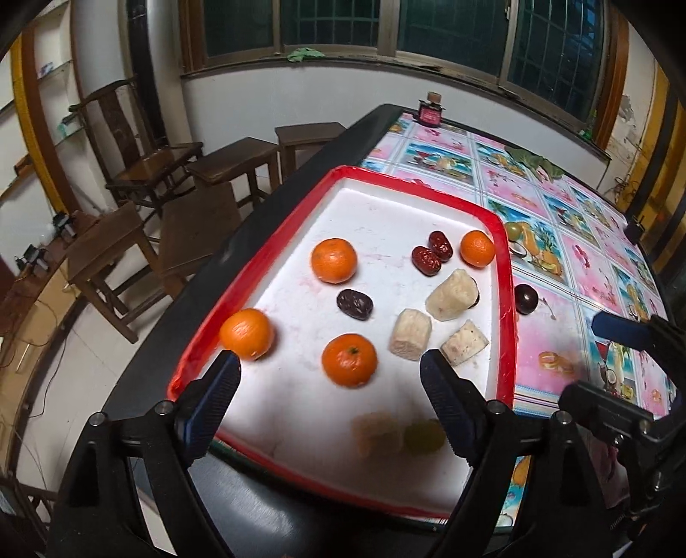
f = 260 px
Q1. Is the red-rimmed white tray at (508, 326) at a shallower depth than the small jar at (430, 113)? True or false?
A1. true

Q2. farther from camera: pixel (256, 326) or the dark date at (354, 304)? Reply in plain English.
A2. The dark date at (354, 304) is the farther one.

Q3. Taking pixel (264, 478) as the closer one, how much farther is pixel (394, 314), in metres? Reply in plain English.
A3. I'd say 0.077 m.

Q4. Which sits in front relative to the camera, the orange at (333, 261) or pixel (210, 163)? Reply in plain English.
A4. The orange at (333, 261) is closest.

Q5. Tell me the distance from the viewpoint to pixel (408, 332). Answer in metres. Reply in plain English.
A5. Pixel (408, 332) sits about 0.165 m away.

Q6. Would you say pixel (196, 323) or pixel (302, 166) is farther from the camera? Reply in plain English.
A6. Pixel (302, 166) is further.

